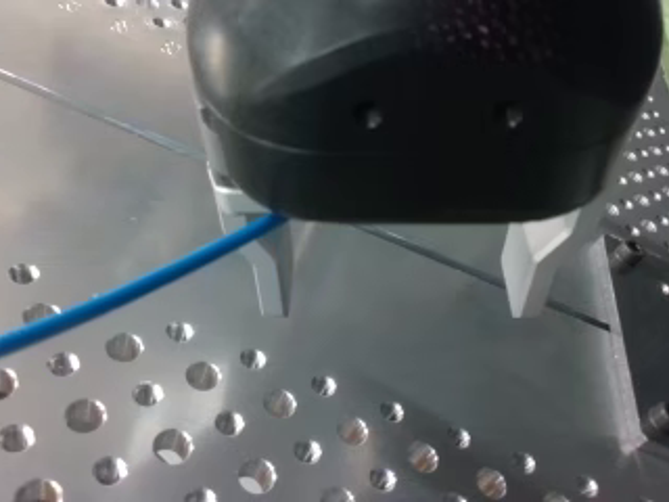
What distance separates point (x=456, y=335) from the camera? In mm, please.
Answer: 199 millimeters
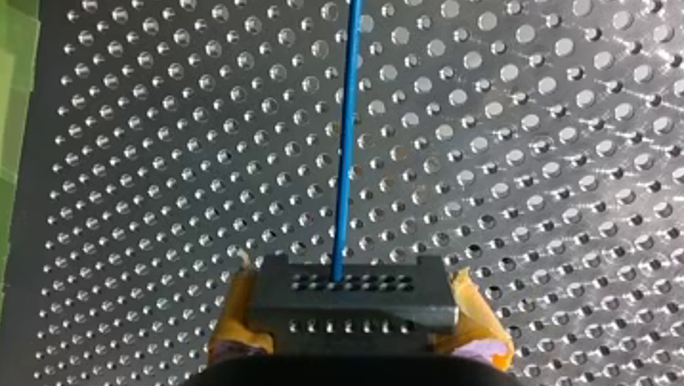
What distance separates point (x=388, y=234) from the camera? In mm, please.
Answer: 347 millimeters
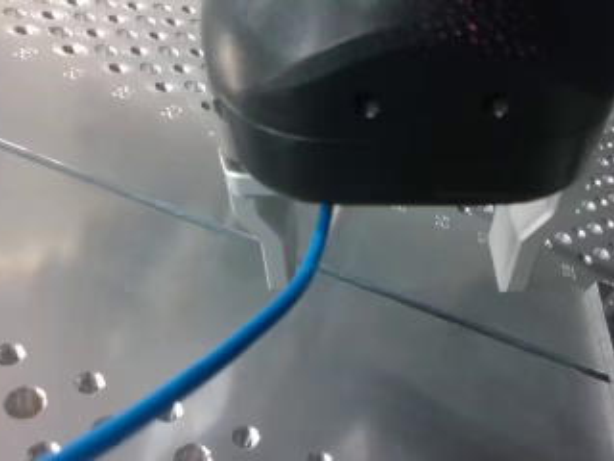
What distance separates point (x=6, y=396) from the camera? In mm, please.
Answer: 139 millimeters
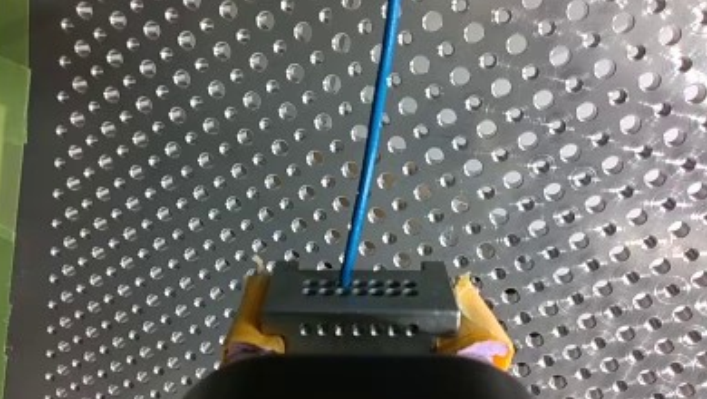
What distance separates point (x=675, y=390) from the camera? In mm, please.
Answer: 284 millimeters
